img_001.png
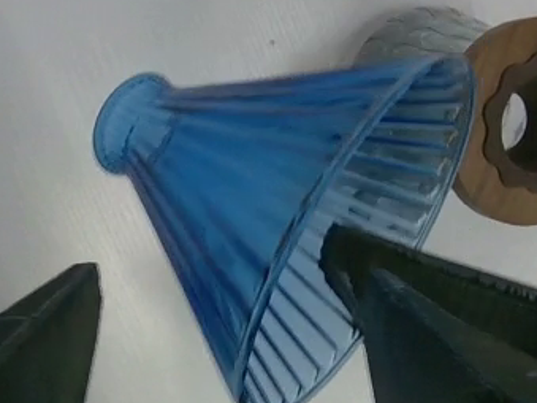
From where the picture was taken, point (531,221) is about 31.4 cm away.
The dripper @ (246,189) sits 13.7 cm from the camera.
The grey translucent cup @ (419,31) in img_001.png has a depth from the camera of 35.0 cm.
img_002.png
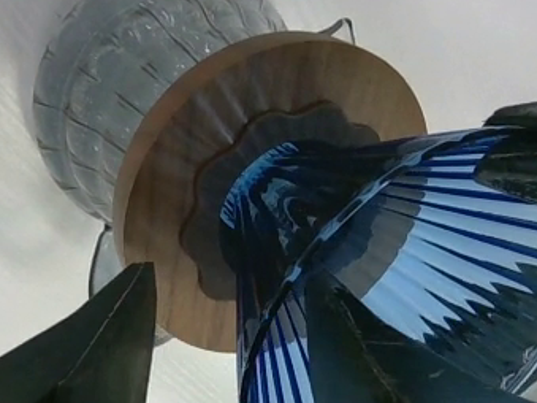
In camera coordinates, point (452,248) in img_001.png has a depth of 43.3 cm.
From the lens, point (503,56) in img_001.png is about 29.1 cm away.
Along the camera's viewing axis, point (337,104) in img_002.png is 16.5 cm out.
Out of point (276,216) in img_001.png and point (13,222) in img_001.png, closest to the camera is point (276,216) in img_001.png.
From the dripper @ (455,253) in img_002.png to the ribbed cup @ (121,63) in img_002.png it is 12.1 cm.
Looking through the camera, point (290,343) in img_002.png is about 16.9 cm away.
